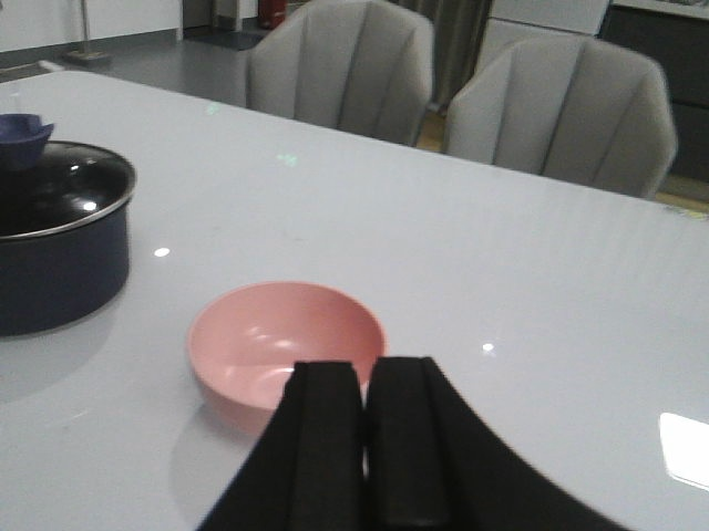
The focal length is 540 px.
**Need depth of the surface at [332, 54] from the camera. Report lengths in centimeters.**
Around 139 cm

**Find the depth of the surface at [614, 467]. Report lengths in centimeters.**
Around 38 cm

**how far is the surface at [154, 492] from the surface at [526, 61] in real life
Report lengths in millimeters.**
Around 1187 mm

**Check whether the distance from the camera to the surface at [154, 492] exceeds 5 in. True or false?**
True

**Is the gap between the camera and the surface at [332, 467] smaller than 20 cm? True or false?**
True

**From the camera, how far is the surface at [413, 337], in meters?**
Around 0.48 m

